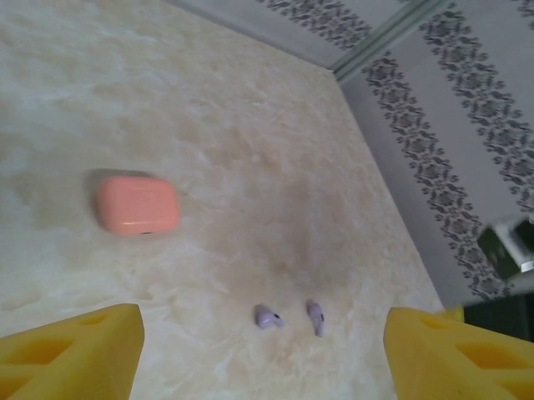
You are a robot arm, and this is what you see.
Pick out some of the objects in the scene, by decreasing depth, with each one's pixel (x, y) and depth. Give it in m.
- purple earbud: [314, 311], 0.340 m
- purple earbud: [264, 317], 0.290 m
- pink earbud case: [128, 206], 0.232 m

